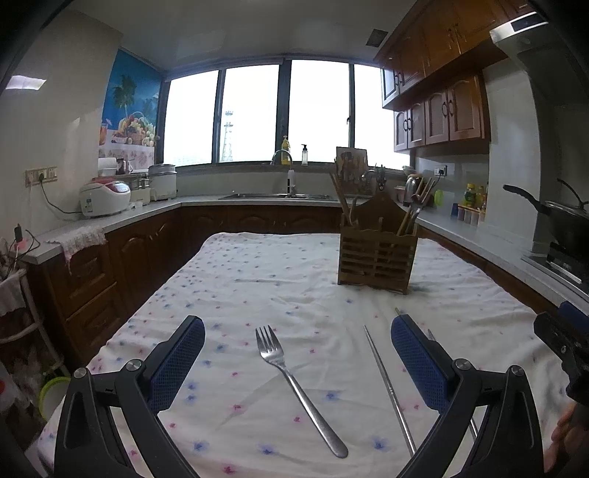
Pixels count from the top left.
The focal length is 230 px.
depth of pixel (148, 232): 104.4 centimeters
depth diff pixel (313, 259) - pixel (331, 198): -104.6 centimeters
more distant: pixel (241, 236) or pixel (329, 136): pixel (329, 136)
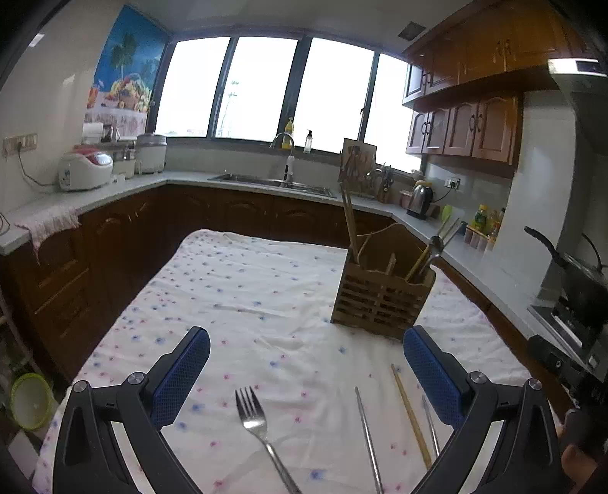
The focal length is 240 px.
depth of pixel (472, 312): 50.2 centimeters
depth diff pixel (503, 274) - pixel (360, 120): -107.4 centimeters
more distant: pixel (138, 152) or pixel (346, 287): pixel (138, 152)
